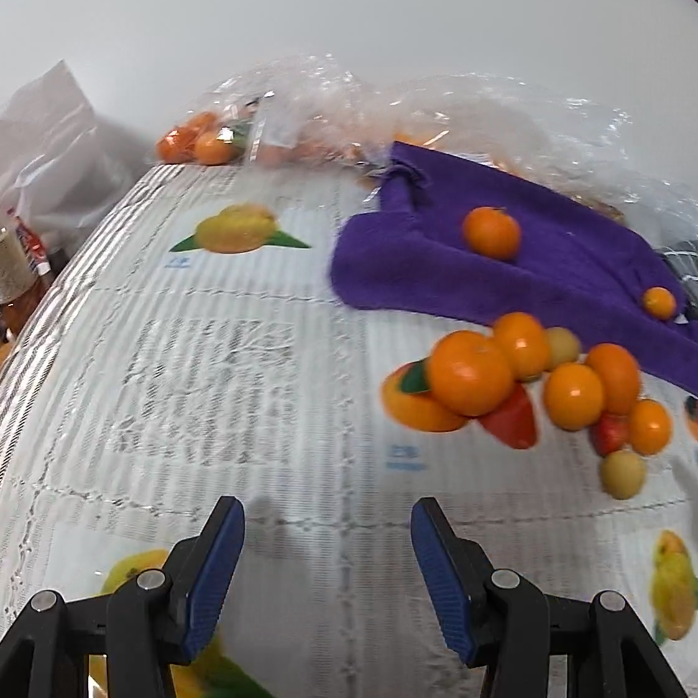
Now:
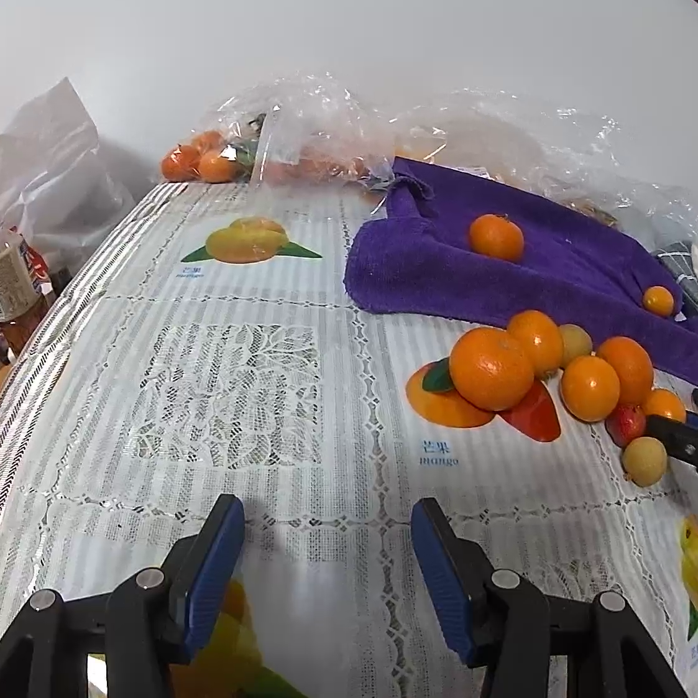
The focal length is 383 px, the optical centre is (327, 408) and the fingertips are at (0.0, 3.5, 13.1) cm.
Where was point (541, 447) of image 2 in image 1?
[515, 454]
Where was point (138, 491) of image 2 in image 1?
[117, 485]
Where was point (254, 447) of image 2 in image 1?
[227, 445]
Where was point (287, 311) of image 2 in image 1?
[270, 306]
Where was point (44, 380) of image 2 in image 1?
[34, 373]
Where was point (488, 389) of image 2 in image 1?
[464, 394]
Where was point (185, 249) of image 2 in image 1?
[175, 238]
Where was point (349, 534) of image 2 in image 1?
[311, 534]
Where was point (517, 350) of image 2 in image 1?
[497, 355]
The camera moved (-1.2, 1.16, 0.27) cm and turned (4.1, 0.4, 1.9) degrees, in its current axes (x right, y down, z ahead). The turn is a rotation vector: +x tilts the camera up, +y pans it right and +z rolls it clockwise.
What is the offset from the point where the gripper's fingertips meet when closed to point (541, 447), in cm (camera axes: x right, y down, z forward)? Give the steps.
In image 1: (515, 454)
Lens distortion: significant, but it mostly cancels in the depth
With the camera's turn undone = (515, 454) rotated by (-4.1, -0.4, -1.9) degrees = (516, 476)
Disparity in y = 476 − 447 = 29 px
Pixels from centre = 476 − 408 = 68 px
Depth = (focal length × move down − pixels from centre × move ahead) / disparity = (383 × 1.16 − 68 × 0.27) / 29 = (444.28 − 18.36) / 29 = 425.92 / 29 = 14.7 cm
Right of the camera ≈ 9.2 cm
Down from the camera ≈ 1.7 cm
From the fingertips = (right, down, depth) − fingertips = (9.2, 1.7, 14.7) − (0.0, 3.5, 13.1) = (9.2, -1.8, 1.6) cm
If I closed now, would that point be between the fingertips? no
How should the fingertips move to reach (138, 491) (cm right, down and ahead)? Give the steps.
In image 1: (117, 485)
Lens distortion: too large to triangulate
Estimated depth ≈ 12.2 cm
Right of the camera ≈ -6.7 cm
Down from the camera ≈ 2.9 cm
From the fingertips = (right, down, depth) − fingertips = (-6.7, 2.9, 12.2) − (0.0, 3.5, 13.1) = (-6.7, -0.6, -0.9) cm
If I closed now, would that point be between the fingertips? no
